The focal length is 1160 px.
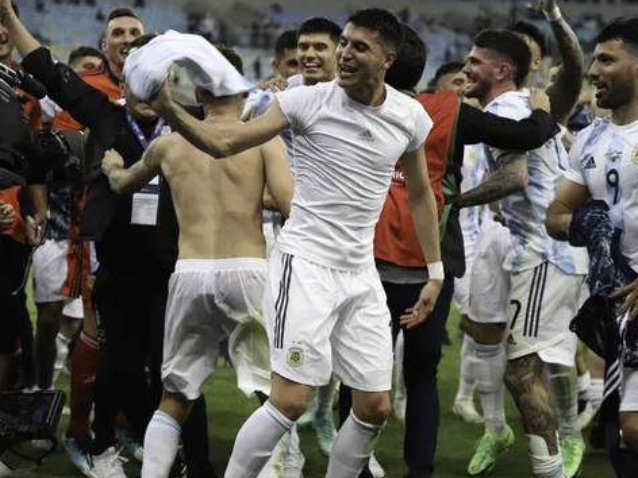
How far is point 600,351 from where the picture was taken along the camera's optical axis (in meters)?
4.44

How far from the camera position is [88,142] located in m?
5.56

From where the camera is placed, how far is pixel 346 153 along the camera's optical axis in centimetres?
458

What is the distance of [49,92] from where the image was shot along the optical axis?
206 inches

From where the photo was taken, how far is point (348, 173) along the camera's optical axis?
15.0 ft

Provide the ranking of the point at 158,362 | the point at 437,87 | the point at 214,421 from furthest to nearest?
1. the point at 437,87
2. the point at 214,421
3. the point at 158,362

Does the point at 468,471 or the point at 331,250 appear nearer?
the point at 331,250

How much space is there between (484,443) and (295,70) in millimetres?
2732

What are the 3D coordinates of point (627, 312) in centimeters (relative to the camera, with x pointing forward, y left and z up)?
(433, -116, -28)

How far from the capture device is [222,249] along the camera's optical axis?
4876 millimetres

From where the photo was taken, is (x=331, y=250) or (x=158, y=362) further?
(x=158, y=362)

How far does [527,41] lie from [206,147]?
2930 millimetres

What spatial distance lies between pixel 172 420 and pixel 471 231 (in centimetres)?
508

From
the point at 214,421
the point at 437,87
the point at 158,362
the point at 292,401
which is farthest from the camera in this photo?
the point at 437,87

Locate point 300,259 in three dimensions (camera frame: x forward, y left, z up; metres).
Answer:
(4.53, 0.07, -0.08)

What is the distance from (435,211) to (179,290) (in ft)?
3.74

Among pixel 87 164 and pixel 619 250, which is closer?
pixel 619 250

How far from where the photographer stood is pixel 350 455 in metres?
4.67

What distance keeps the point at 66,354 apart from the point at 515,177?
16.3ft

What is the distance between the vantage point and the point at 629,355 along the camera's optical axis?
430cm

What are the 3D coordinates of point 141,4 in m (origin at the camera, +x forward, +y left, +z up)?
(42.52, 6.50, 8.58)

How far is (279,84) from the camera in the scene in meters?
6.83

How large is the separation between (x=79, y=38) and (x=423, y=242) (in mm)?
36131
